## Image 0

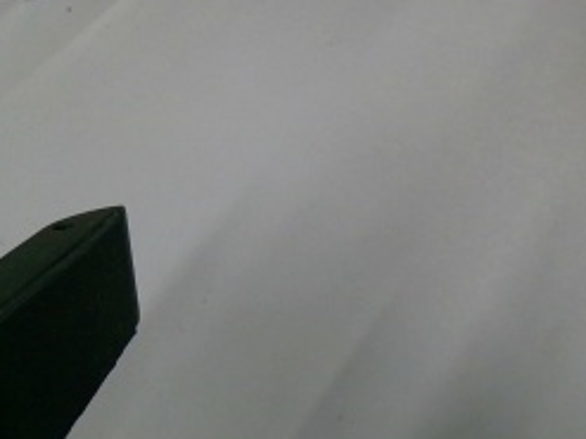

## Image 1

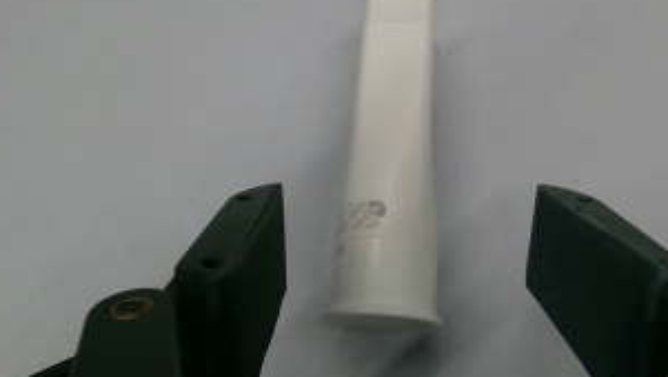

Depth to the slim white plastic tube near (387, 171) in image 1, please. ~11.4 centimeters
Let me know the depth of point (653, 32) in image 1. ~13.9 centimeters
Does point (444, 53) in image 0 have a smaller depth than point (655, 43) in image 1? No
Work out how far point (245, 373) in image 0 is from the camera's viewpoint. ~15.0 centimeters
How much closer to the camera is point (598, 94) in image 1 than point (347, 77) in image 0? 6.1 centimeters
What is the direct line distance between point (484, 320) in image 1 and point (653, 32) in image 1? ~10.2 centimeters
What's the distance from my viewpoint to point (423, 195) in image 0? ~16.5 centimeters
